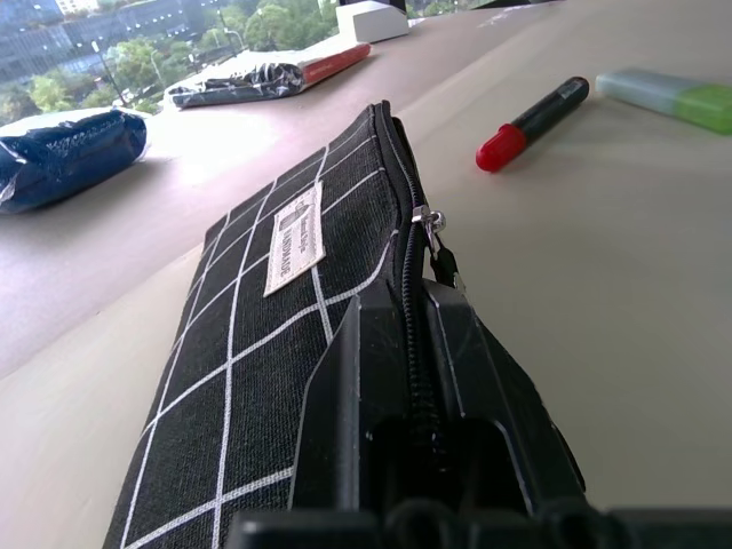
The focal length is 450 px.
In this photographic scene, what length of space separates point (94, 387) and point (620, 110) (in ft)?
1.153

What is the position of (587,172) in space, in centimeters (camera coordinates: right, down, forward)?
(12.5, -5.6, 24.7)

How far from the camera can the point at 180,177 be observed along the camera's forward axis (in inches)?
16.09

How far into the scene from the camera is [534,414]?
0.204ft

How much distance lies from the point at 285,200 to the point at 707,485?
0.175 m

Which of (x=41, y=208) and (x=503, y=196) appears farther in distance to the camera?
(x=41, y=208)

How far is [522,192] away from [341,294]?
0.529 feet

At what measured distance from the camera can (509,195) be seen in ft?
0.813

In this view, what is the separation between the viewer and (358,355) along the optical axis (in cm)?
6.6

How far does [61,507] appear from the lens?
0.152m

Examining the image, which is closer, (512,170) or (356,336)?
(356,336)

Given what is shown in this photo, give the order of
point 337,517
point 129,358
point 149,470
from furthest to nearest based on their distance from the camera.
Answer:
point 129,358
point 149,470
point 337,517

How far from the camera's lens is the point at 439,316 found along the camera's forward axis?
75 mm

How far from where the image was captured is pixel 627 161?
0.247 meters

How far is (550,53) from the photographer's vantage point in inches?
17.49

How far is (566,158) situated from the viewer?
266 millimetres

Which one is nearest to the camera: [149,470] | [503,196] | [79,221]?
[149,470]

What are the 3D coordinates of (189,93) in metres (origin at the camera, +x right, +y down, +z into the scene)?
(-0.239, -0.251, 0.627)

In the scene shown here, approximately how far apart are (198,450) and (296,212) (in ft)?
0.318

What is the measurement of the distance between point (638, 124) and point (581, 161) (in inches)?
2.39

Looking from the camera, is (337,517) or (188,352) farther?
(188,352)

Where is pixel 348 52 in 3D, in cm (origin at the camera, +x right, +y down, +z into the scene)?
(-1.6, -28.8, 58.6)

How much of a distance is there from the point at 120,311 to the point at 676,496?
0.827 feet
